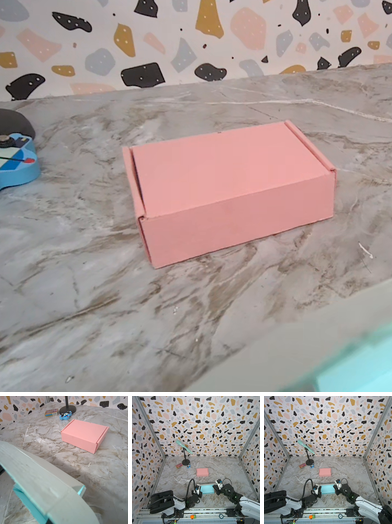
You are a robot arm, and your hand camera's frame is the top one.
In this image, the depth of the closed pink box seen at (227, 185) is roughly 286 mm.
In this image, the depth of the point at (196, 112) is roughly 499 mm.
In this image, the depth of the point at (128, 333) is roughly 250 mm.
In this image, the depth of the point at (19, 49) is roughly 588 mm.
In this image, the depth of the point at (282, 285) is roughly 254 mm.
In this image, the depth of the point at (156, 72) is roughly 619 mm.
